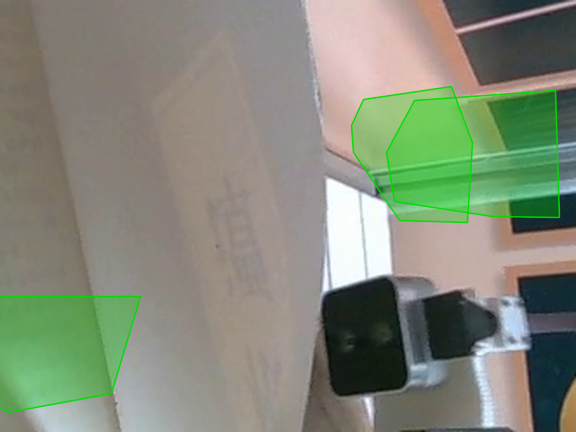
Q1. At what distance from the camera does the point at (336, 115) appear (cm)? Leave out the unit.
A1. 45.0

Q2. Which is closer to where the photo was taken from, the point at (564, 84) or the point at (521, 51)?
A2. point at (521, 51)

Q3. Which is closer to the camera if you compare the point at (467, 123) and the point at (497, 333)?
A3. point at (497, 333)

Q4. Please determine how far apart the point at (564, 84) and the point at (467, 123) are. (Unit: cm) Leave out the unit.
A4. 8.8

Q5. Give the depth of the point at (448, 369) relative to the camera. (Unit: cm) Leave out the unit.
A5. 24.6

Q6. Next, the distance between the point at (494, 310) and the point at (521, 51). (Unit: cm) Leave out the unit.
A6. 16.4

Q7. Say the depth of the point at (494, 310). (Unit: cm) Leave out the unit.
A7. 26.7

